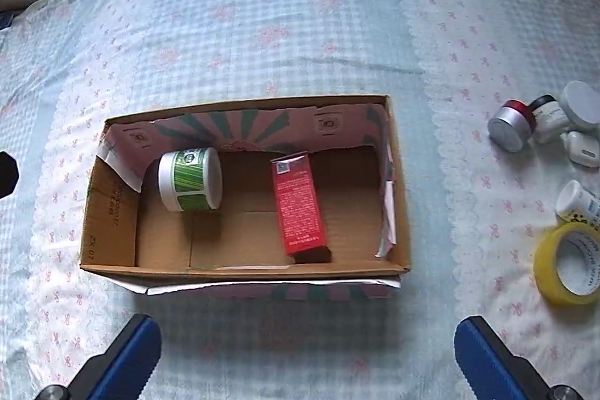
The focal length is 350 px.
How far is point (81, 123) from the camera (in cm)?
46.7
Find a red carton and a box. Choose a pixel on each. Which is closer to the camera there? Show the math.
Red carton: at (293, 181), depth ≈ 35.8 cm
Box: at (151, 248), depth ≈ 39.6 cm
Depths: 35.8 < 39.6
Answer: red carton
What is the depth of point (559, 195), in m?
0.355
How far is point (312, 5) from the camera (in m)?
0.463
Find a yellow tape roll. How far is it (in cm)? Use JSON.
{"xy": [571, 258], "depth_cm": 33.4}
